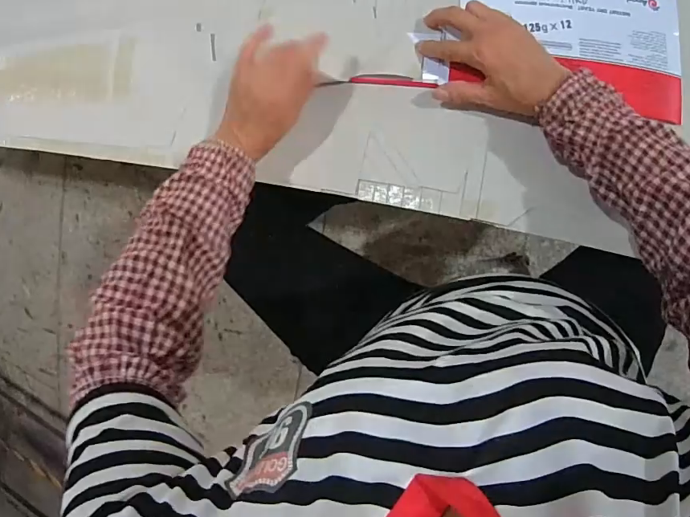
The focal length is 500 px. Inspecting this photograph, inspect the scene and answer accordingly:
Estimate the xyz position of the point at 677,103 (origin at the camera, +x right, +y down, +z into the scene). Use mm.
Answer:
(337, -143, 389)

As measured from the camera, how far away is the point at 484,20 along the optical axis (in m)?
0.401

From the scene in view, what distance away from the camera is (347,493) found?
0.210 meters

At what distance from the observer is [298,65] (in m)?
0.430

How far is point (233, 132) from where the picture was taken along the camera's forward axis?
0.451 meters

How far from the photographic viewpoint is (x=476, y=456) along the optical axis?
0.703 feet

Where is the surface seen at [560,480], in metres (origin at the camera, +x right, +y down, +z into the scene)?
(0.099, 0.095, 0.188)

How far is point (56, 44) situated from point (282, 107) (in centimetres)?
47.1

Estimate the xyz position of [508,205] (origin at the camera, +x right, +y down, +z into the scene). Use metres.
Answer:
(0.159, -0.049, 0.457)

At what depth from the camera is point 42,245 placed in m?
1.705

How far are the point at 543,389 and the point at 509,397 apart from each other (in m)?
0.018

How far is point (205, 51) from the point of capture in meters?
0.542

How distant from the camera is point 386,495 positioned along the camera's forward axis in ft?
0.677

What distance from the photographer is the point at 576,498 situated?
174mm
